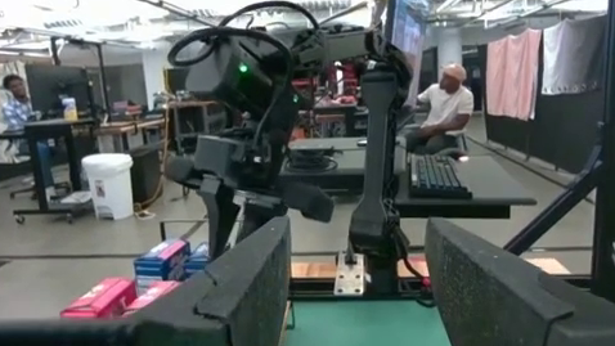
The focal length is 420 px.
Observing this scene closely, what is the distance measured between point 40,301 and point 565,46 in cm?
521.3

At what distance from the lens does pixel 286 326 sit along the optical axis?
0.651m

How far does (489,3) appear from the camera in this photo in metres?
4.940

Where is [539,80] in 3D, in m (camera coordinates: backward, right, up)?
(-4.944, 2.841, 1.133)

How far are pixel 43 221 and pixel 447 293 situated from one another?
4677mm

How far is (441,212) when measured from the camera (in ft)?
3.494

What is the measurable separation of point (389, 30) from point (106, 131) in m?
4.101

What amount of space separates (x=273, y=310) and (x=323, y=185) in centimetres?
104.6

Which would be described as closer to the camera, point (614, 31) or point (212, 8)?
point (614, 31)

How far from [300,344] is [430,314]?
211 mm

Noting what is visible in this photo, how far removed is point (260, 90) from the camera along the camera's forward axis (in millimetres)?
445

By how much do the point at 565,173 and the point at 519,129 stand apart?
1.060 meters

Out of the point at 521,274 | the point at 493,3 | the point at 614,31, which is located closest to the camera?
the point at 521,274

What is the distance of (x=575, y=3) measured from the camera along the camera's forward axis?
194.04 inches

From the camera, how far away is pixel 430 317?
65.4cm

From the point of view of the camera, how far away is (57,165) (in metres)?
4.475

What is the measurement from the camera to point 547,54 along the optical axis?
15.203ft

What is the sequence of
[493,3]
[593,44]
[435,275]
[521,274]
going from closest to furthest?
[521,274]
[435,275]
[593,44]
[493,3]

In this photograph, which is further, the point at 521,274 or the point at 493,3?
the point at 493,3

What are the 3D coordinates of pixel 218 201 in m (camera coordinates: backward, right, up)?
(-0.446, -0.094, -0.030)

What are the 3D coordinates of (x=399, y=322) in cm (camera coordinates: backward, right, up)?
(-64.5, 14.3, -23.0)

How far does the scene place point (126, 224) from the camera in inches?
152.09
